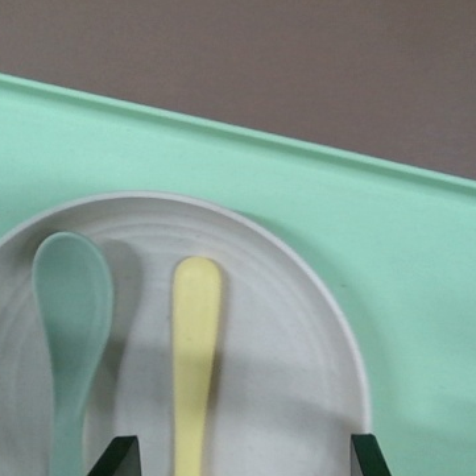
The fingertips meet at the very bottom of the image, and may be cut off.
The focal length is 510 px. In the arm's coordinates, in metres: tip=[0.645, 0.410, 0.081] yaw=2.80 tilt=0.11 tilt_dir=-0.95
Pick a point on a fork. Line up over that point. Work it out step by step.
Fork: at (194, 389)
Where the gripper would land: (269, 387)
Offset right in the image ≈ -0.035 m
Offset up in the image ≈ 0.000 m
Image right, in the arm's axes = (cos(yaw), sin(yaw)) = (cos(2.80), sin(2.80)) = (-0.942, 0.335)
Image up, in the arm's axes = (-sin(yaw), cos(yaw)) = (-0.335, -0.942)
Move = offset right × image right + offset up × image up = -0.035 × (-0.942, 0.335) + 0.000 × (-0.335, -0.942) = (0.033, -0.012) m
Goal = tip + move = (0.645, 0.410) + (0.033, -0.012) = (0.678, 0.398) m
Distance to move = √(0.033² + (-0.012)²) = 0.035 m
Already lined up (within 0.02 m)? 0.035 ≥ 0.02, so no
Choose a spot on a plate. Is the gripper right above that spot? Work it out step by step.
Plate: at (276, 363)
Where the gripper would land: (269, 387)
Offset right in the image ≈ 0.003 m
Offset up in the image ≈ 0.012 m
Image right, in the arm's axes = (cos(yaw), sin(yaw)) = (cos(2.80), sin(2.80)) = (-0.942, 0.335)
Image up, in the arm's axes = (-sin(yaw), cos(yaw)) = (-0.335, -0.942)
Move = offset right × image right + offset up × image up = 0.003 × (-0.942, 0.335) + 0.012 × (-0.335, -0.942) = (-0.007, -0.010) m
Goal = tip + move = (0.645, 0.410) + (-0.007, -0.010) = (0.638, 0.400) m
Distance to move = √((-0.007)² + (-0.010)²) = 0.012 m
Lined up (within 0.02 m)? 0.012 < 0.02, so yes
